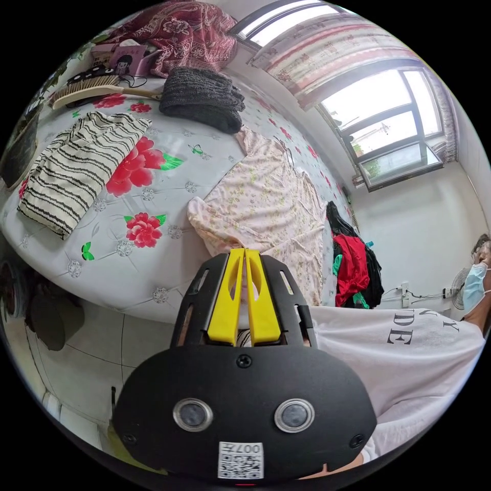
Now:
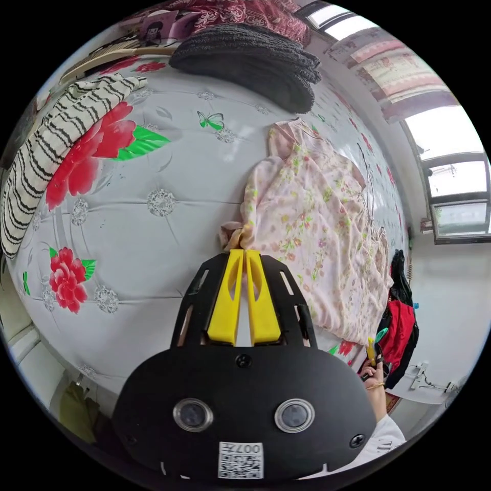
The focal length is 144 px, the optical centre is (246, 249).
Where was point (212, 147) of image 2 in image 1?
[202, 163]
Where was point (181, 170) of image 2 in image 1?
[194, 174]
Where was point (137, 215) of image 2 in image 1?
[183, 192]
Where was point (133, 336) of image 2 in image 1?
[192, 248]
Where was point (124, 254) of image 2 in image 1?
[181, 209]
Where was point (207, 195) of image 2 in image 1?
[208, 183]
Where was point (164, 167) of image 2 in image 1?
[187, 173]
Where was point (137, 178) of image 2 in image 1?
[176, 178]
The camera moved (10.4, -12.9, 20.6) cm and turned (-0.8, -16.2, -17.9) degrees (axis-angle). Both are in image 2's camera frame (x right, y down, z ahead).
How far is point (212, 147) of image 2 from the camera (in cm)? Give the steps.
In image 1: (202, 163)
Lens distortion: too large to triangulate
Depth by eye ≈ 16.0 cm
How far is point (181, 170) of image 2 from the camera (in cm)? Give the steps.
In image 1: (194, 174)
Lens distortion: too large to triangulate
Depth by eye ≈ 14.5 cm
